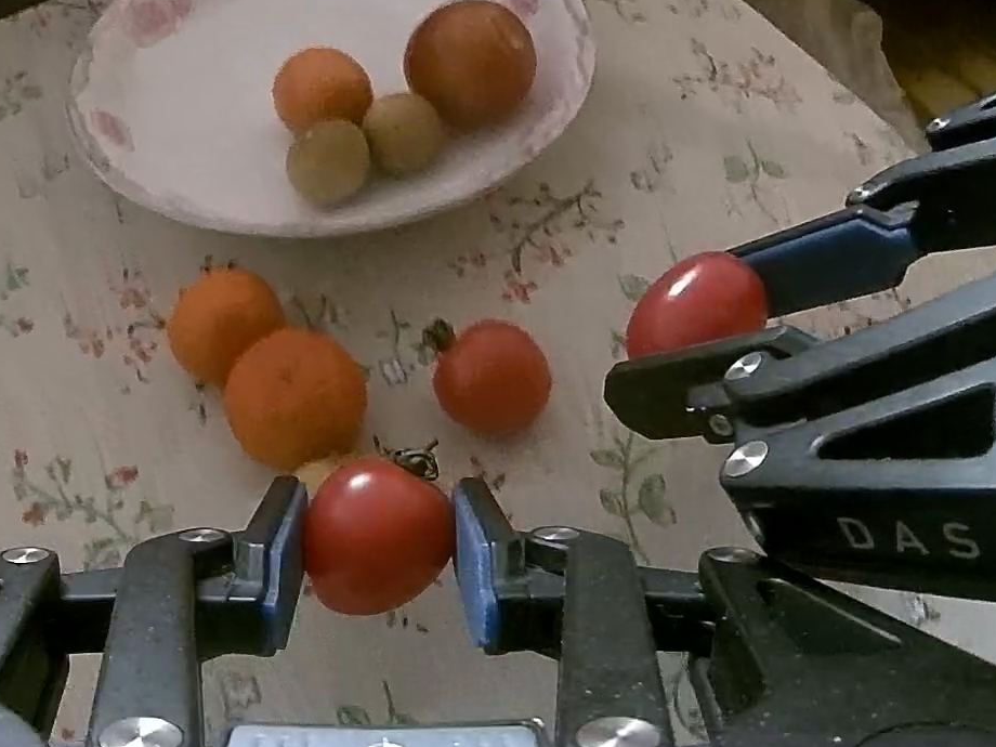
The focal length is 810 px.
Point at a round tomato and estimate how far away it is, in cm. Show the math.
Pixel: (380, 534)
Opposite edges: (374, 454), (382, 614)
Apparent size = √((382 - 374)² + (614 - 454)²) = 160 px
Actual size ≈ 3.0 cm
Depth = focal length · actual size / apparent size = 810 · 3.0 / 160 = 15.2 cm
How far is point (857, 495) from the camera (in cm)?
8.1
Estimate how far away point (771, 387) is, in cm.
11.5
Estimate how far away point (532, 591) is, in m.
0.103
